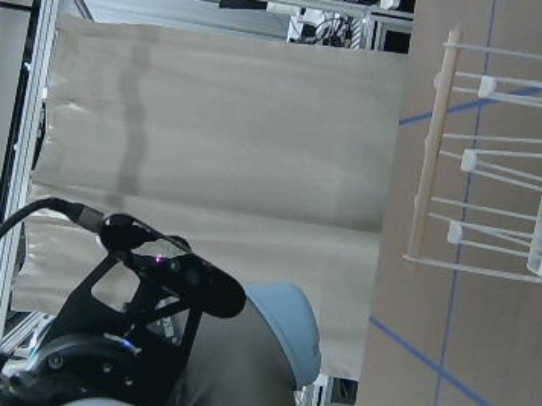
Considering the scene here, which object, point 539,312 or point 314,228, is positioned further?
point 314,228

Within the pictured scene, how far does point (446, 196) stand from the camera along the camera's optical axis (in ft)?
3.812

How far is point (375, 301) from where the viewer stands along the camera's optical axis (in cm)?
144.3

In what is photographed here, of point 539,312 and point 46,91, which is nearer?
point 539,312

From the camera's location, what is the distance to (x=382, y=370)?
133.8 centimetres

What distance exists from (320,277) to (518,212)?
3.433 ft

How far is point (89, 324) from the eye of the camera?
375 millimetres

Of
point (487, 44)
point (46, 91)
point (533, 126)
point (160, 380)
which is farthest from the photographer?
point (46, 91)

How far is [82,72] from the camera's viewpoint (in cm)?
187.8

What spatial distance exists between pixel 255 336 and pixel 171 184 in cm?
147.8

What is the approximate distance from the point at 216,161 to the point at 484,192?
1.019m

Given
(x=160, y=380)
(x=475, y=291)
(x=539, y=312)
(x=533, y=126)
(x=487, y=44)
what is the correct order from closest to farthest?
(x=160, y=380) < (x=539, y=312) < (x=533, y=126) < (x=475, y=291) < (x=487, y=44)

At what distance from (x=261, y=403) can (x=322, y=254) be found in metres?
1.477

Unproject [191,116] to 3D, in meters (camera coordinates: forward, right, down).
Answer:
(1.922, -0.221, -0.240)

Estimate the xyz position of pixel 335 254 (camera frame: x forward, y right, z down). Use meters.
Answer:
(1.932, 0.172, 0.138)

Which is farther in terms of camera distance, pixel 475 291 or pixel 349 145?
pixel 349 145

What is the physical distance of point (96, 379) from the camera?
33.8 cm

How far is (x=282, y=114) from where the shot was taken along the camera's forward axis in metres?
1.953

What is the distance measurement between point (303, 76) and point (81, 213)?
1.632 m

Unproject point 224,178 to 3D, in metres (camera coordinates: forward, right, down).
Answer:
(1.939, -0.129, -0.067)

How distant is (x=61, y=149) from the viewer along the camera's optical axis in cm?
187.8

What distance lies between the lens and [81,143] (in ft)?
6.181

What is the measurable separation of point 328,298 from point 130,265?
62.49 inches
